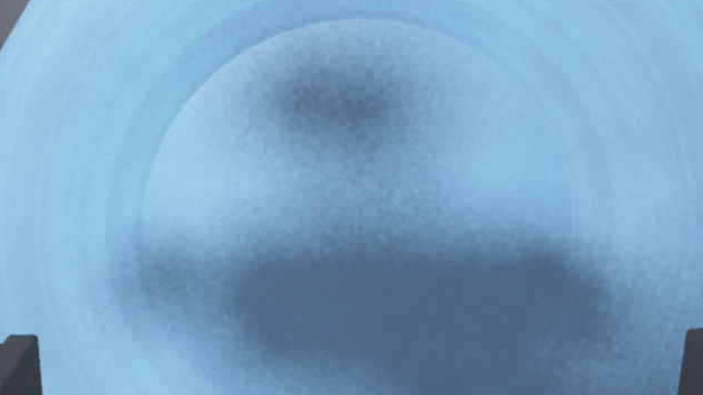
how much further does the gripper need to advance to be level with the plate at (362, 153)
I need it in cm.
About 10.1cm.
How far is the surface at (545, 219) in front of your fingers, counting only the gripper's forward direction? I need it in cm.
About 9.8cm.
The gripper must shift which way to line up with the surface at (545, 219), left or right?
Right.
